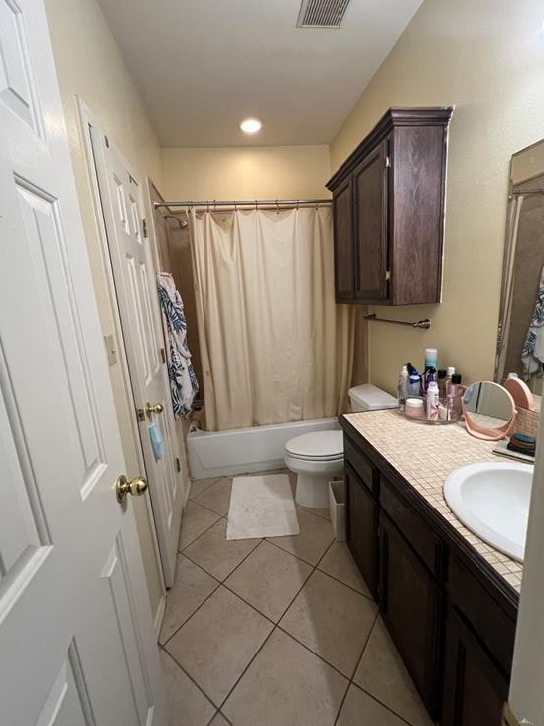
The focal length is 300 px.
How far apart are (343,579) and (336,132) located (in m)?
2.97

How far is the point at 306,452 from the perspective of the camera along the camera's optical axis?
75.5 inches

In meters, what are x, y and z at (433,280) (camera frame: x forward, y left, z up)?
(1.45, -0.77, 0.40)

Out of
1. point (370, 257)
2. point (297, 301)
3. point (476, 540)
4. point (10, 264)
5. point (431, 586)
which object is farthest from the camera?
point (297, 301)

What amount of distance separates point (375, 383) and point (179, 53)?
2.21m

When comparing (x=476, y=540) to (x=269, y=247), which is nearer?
(x=476, y=540)

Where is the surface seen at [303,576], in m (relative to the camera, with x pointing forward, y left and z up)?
(1.55, -0.16, -1.08)

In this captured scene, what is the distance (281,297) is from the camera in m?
2.36

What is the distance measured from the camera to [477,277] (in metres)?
1.25

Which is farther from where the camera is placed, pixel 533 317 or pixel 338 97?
pixel 338 97

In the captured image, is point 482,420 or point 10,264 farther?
point 482,420

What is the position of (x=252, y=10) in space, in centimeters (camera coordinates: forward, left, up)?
(126, 8, 151)

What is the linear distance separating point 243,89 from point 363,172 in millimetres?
907

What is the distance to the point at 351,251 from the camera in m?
1.84

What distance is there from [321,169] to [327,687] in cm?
317

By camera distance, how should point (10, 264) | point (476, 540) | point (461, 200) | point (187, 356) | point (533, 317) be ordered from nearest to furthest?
1. point (10, 264)
2. point (476, 540)
3. point (533, 317)
4. point (461, 200)
5. point (187, 356)

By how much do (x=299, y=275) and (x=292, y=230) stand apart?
331mm

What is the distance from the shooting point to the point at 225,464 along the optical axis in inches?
95.5

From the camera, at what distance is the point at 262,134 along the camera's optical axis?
2.26m

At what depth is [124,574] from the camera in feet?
2.53

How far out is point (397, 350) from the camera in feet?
6.25

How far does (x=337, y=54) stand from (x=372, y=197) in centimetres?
77

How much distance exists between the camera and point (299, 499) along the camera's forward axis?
6.78 feet
